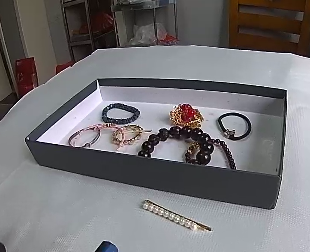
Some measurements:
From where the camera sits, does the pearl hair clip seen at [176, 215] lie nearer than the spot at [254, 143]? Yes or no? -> yes
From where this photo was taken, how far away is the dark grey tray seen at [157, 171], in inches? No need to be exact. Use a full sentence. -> From where the picture was taken, the dark grey tray seen at [157, 171] is about 9in away.
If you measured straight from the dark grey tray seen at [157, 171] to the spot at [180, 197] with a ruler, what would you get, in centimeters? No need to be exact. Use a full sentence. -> The distance of the dark grey tray seen at [157, 171] from the spot at [180, 197] is about 3cm.
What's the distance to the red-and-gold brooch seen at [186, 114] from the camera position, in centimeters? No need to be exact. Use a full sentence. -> In camera coordinates, the red-and-gold brooch seen at [186, 114] has a depth of 33cm.
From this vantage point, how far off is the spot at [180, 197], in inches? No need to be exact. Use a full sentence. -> The spot at [180, 197] lies at roughly 9in from the camera.
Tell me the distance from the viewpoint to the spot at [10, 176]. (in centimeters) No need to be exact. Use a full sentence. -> The spot at [10, 176] is at a depth of 32cm.
